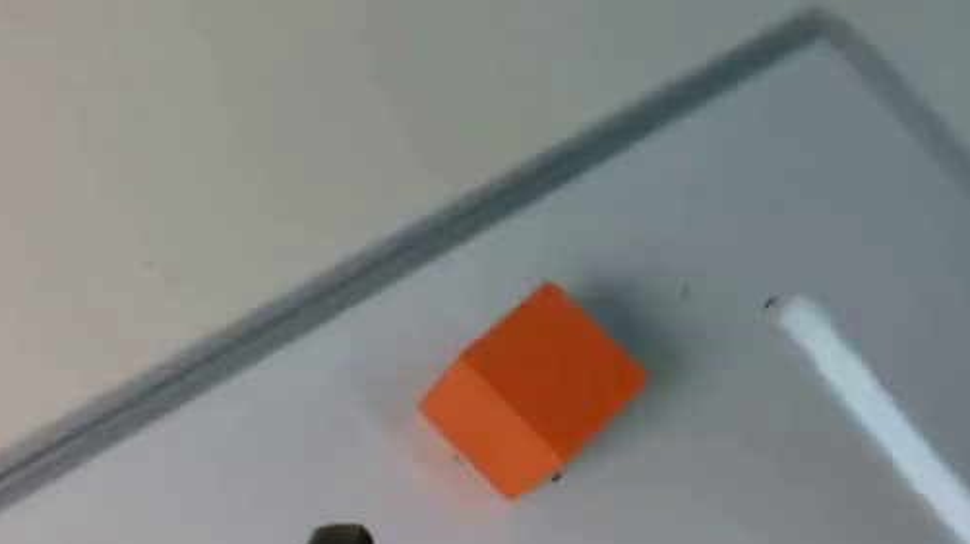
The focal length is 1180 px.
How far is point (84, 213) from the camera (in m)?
0.441
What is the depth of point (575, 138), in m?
0.526
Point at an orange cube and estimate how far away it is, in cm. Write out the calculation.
Position in the image: (533, 390)
Opposite edges: (467, 457), (596, 324)
Size in the image = √((596 − 467)² + (457 − 324)²) = 185 px
Real size ≈ 6.7 cm
Depth = focal length × real size ÷ size in the image = 1180 × 6.7 ÷ 185 = 42.7 cm
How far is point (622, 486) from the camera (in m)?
0.444
